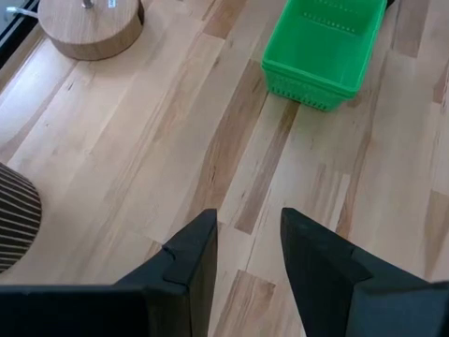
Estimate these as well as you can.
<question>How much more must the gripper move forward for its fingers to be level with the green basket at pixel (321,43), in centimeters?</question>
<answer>37.7 cm</answer>
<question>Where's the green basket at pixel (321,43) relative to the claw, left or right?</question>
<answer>Right</answer>
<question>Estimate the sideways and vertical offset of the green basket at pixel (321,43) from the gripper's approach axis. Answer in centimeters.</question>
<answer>Right: 12.8 cm and up: 8.0 cm</answer>
